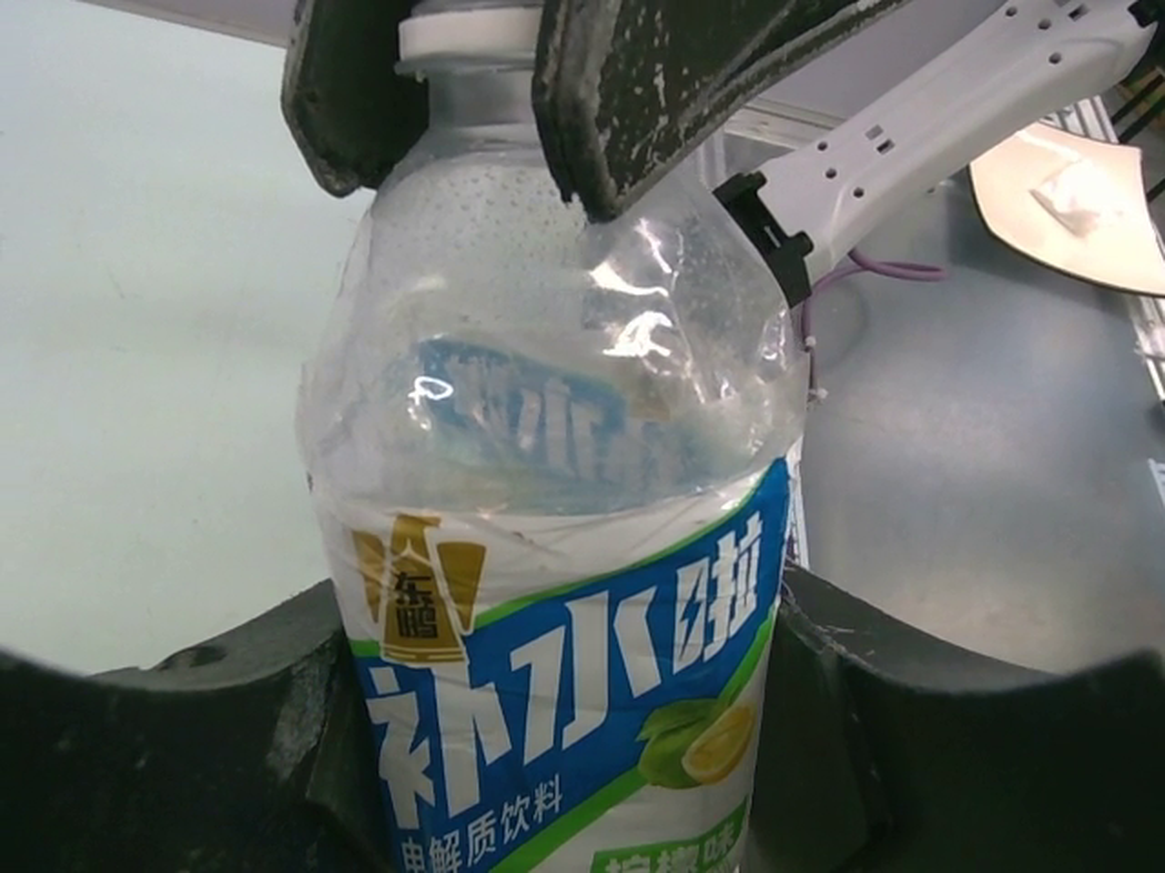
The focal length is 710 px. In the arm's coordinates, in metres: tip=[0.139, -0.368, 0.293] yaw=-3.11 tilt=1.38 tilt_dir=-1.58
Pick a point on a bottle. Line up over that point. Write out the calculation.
Bottle: pixel (548, 419)
Where the gripper would land: (579, 526)
Error right in the picture ≈ -0.018 m
Error up in the picture ≈ -0.015 m (measured parallel to the ground, though from here the point appears above the landing spot)
Picture right, in the arm's axes = (cos(yaw), sin(yaw)) = (cos(-3.11), sin(-3.11)) = (-1.000, -0.032)
Picture up, in the arm's axes = (-sin(yaw), cos(yaw)) = (0.032, -1.000)
Move = error right × picture right + error up × picture up = -0.018 × (-1.000, -0.032) + (-0.015) × (0.032, -1.000) = (0.018, 0.016) m
Target = tip + move = (0.139, -0.368) + (0.018, 0.016) = (0.157, -0.352) m
Distance to move = √(0.018² + 0.016²) = 0.024 m
Lined up before the move (within 0.02 m)? 0.024 ≥ 0.02, so no
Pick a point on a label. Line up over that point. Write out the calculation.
Label: pixel (559, 668)
Where the gripper would land: (579, 526)
Error right in the picture ≈ -0.014 m
Error up in the picture ≈ -0.040 m
Picture right, in the arm's axes = (cos(yaw), sin(yaw)) = (cos(-3.11), sin(-3.11)) = (-1.000, -0.032)
Picture up, in the arm's axes = (-sin(yaw), cos(yaw)) = (0.032, -1.000)
Move = error right × picture right + error up × picture up = -0.014 × (-1.000, -0.032) + (-0.040) × (0.032, -1.000) = (0.013, 0.040) m
Target = tip + move = (0.139, -0.368) + (0.013, 0.040) = (0.152, -0.328) m
Distance to move = √(0.013² + 0.040²) = 0.042 m
Lined up before the move (within 0.02 m)? 0.042 ≥ 0.02, so no
